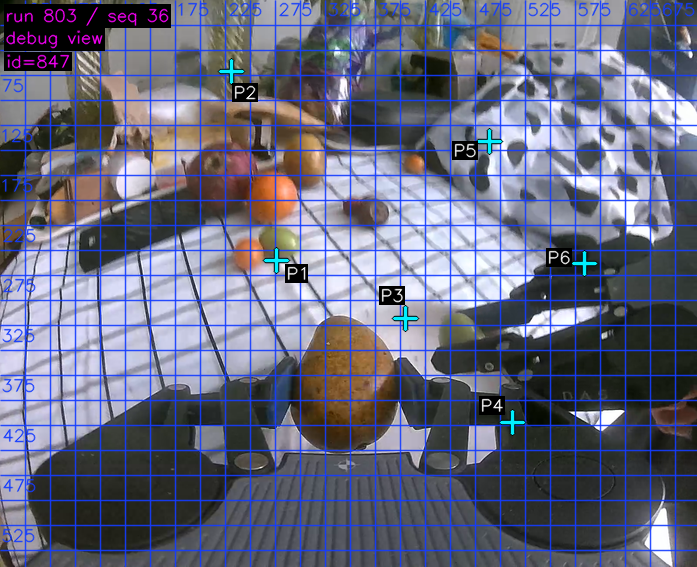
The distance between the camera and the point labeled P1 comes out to 286 mm.
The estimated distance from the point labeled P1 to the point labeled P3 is 128 mm.
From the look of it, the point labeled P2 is 393 mm from the camera.
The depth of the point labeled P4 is 68 mm.
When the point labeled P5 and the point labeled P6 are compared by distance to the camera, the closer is the point labeled P6.
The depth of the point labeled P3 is 228 mm.
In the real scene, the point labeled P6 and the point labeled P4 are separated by 140 mm, point to point.
